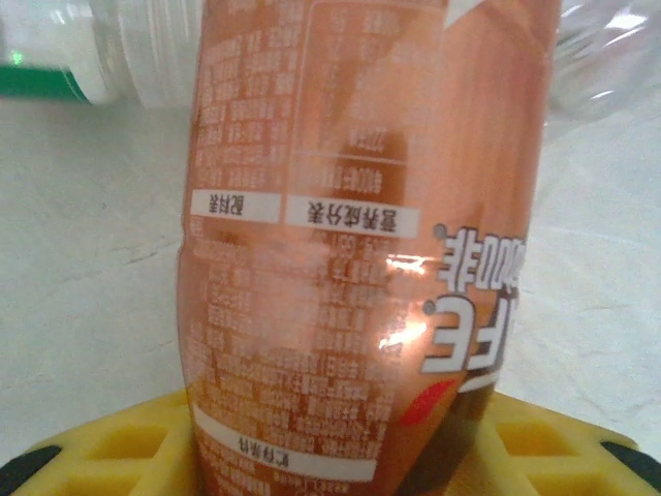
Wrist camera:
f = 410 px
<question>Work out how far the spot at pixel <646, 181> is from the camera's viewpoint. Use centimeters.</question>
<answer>17.0 cm</answer>
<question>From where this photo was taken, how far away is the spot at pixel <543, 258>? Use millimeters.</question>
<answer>155 mm</answer>
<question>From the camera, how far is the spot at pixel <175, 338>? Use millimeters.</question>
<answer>123 mm</answer>
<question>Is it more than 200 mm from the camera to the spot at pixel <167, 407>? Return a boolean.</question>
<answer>False</answer>
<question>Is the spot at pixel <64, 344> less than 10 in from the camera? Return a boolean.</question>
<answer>True</answer>
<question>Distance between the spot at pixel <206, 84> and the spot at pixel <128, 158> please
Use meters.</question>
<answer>0.085 m</answer>
